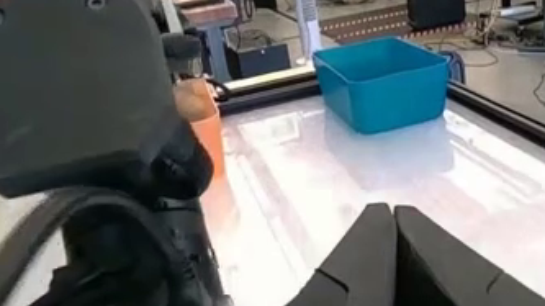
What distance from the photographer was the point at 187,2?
7.185ft

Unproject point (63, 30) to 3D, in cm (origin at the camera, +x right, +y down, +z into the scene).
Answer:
(-6.6, -3.9, 17.7)

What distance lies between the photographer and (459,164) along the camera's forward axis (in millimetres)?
500

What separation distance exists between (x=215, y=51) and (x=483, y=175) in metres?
1.675

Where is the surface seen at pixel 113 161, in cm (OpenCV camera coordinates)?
(-4.6, 0.2, 16.3)

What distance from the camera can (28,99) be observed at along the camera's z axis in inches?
6.65

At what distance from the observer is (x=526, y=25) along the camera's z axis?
3913mm

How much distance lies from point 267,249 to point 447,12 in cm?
445.9

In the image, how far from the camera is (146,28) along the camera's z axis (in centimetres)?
17.7

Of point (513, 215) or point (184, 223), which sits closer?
point (184, 223)

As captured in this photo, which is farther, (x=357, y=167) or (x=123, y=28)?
(x=357, y=167)

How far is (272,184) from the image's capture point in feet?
1.762

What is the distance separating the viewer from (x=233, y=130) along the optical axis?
0.700 m

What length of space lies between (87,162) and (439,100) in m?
0.509

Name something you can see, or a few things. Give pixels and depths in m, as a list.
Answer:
- table [529,229]: 0.384 m

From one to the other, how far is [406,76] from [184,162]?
427 millimetres

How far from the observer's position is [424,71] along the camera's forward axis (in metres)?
0.584

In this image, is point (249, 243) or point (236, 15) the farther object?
point (236, 15)
